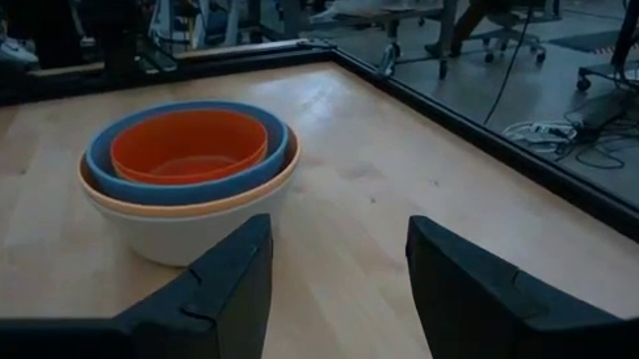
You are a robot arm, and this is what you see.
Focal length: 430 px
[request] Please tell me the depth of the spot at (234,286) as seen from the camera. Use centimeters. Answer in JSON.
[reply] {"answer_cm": 6.9}
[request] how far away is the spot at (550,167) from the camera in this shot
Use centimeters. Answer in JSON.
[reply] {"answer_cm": 42.0}
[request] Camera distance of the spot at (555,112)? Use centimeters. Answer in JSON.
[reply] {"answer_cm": 245.1}
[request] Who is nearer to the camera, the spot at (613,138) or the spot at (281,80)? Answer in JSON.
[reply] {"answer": "spot at (281,80)"}
